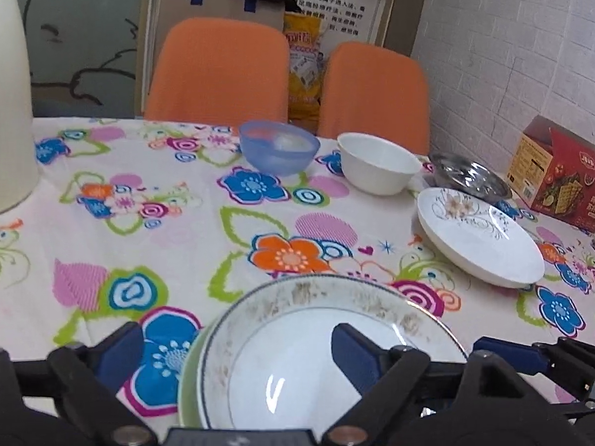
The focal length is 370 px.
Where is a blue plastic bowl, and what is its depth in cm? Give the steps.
Pixel: (275, 154)
Opposite edges: (240, 143), (315, 154)
Size in the image = √((315 − 240)² + (154 − 143)²) = 76 px
True size ≈ 8.8 cm
Distance = focal length × true size / size in the image = 370 × 8.8 / 76 = 42.8 cm
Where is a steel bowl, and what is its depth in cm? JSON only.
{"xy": [473, 178], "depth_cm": 49.7}
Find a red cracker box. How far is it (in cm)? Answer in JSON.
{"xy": [547, 185], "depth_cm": 49.3}
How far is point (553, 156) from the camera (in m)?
0.463
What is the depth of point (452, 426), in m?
0.055
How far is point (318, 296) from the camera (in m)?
0.252
